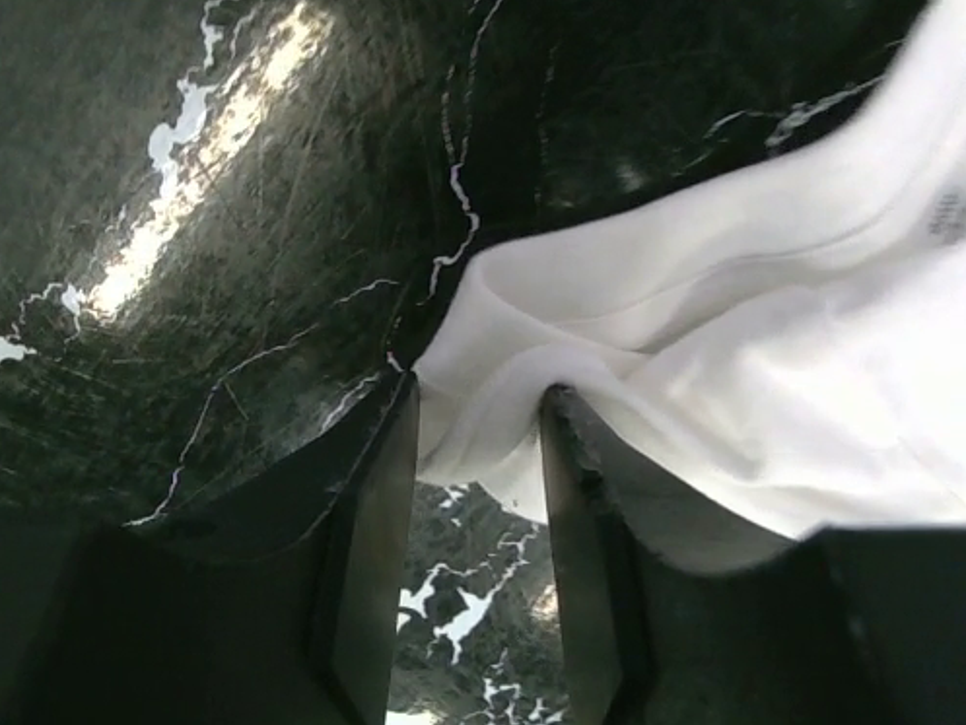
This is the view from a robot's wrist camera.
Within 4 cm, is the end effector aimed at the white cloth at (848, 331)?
Nope.
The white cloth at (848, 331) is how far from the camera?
14.9 cm.
